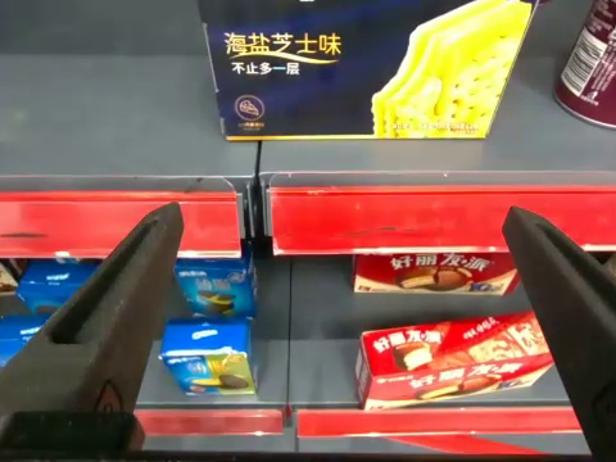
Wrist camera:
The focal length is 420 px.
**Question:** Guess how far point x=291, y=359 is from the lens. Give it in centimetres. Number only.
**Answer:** 56.1

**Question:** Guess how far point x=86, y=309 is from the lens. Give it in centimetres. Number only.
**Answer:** 8.5

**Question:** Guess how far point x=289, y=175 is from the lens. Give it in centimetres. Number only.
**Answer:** 23.9

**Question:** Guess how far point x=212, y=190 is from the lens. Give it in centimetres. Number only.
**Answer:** 24.4

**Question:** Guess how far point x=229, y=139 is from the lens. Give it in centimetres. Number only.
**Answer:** 25.6

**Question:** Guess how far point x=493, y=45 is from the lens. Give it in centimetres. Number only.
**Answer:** 21.1

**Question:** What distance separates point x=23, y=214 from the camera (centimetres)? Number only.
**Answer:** 23.8

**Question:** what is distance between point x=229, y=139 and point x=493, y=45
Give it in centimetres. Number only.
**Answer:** 15.5

